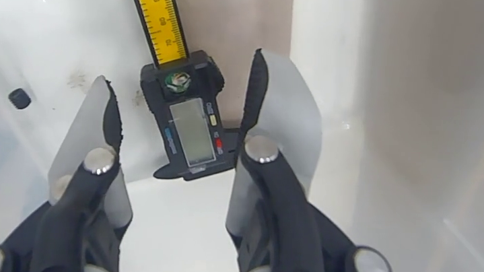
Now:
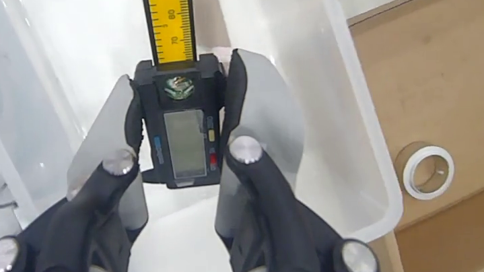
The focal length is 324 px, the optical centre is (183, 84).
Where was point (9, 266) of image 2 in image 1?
on the gripper
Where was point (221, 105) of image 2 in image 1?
moved
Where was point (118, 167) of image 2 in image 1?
moved
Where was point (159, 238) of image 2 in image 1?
hidden
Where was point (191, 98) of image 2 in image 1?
moved
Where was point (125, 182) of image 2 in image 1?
on the gripper
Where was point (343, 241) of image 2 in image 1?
on the gripper
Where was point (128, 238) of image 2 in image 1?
on the gripper
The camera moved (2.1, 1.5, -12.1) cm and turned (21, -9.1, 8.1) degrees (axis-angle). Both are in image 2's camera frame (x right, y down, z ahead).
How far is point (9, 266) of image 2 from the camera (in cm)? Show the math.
Same point in image 1: it moves with the camera, so can't triangulate
Depth by eye ≈ 6.5 cm
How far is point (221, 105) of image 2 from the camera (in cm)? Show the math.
Same point in image 1: it moved, so can't triangulate
Depth by eye ≈ 12.2 cm
